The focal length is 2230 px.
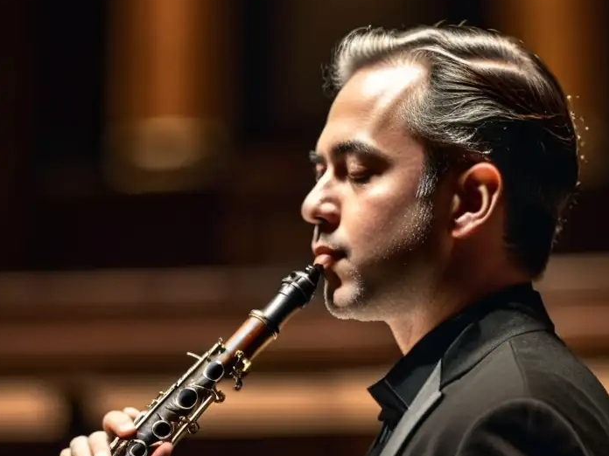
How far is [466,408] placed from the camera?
2563 millimetres

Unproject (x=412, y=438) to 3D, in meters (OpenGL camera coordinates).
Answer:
(0.13, -0.26, -2.73)

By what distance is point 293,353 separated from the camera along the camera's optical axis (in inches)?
296

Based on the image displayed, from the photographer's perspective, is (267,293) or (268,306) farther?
(267,293)

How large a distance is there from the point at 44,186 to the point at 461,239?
24.1ft

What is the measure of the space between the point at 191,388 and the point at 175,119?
7.09 meters

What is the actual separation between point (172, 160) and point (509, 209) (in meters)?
7.03

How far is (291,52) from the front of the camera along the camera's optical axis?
10.4 meters

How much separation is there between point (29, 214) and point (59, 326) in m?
2.10

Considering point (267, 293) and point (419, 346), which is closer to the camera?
point (419, 346)

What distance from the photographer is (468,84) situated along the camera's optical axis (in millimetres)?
3073

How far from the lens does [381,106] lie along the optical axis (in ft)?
10.3

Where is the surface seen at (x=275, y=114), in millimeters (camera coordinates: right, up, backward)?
(-136, 527, -10346)

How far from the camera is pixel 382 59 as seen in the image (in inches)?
130

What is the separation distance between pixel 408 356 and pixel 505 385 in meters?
0.56

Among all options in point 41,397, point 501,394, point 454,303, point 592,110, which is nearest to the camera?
point 501,394

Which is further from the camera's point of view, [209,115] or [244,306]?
[209,115]

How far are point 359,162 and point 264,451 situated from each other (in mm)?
4322

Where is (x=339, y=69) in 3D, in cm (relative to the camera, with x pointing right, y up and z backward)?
(6, 25, -355)

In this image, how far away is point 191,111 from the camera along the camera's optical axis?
1026 cm

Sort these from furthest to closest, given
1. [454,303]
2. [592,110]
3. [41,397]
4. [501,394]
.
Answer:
1. [592,110]
2. [41,397]
3. [454,303]
4. [501,394]

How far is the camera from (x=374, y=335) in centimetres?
755

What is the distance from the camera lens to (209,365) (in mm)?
3215
